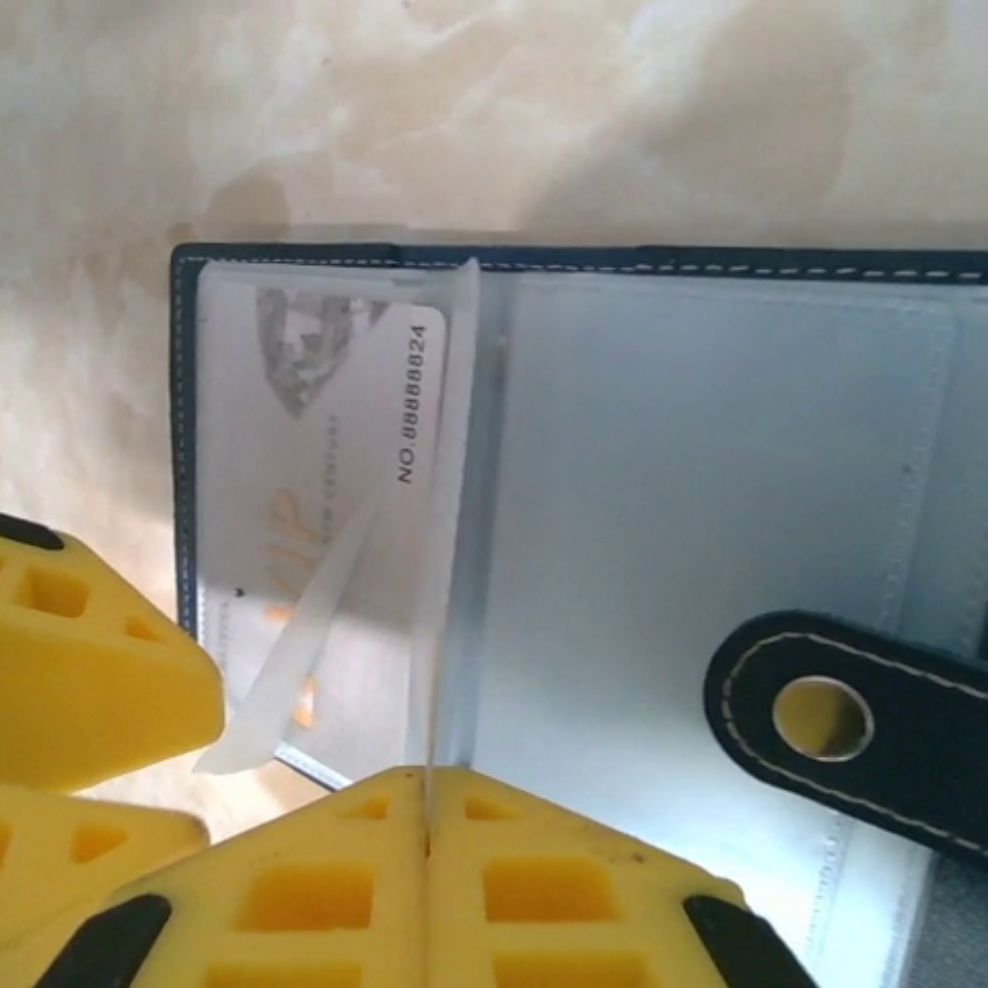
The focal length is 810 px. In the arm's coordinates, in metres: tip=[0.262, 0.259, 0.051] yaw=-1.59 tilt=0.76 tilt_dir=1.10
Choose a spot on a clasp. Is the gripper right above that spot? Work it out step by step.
Clasp: at (919, 731)
Going straight down, the gripper lands at: (587, 713)
Offset right in the picture ≈ 0.045 m
Offset up in the picture ≈ 0.015 m, after correcting for the viewing angle (in raw pixels, the point is below the landing spot)
Picture right, in the arm's axes = (cos(yaw), sin(yaw)) = (cos(-1.59), sin(-1.59)) = (-0.019, -1.000)
Picture up, in the arm's axes = (-sin(yaw), cos(yaw)) = (1.000, -0.019)
Move = offset right * picture right + offset up * picture up = 0.045 * (-0.019, -1.000) + 0.015 * (1.000, -0.019) = (0.014, -0.045) m
New position = tip + move = (0.262, 0.259) + (0.014, -0.045) = (0.276, 0.214) m
Distance to move = sqrt(0.014^2 + (-0.045)^2) = 0.047 m
Lined up (within 0.02 m)? 0.047 >= 0.02, so no
